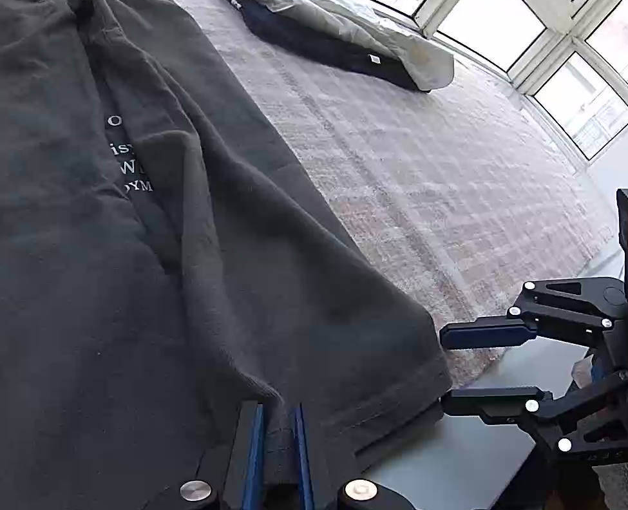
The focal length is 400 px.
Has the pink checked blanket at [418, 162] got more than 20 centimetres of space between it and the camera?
Yes.
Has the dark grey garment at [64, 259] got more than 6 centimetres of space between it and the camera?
Yes.
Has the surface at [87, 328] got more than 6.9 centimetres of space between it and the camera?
Yes.
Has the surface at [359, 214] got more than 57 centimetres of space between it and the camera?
No.
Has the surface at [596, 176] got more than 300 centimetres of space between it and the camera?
No.
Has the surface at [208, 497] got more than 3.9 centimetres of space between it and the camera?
Yes.
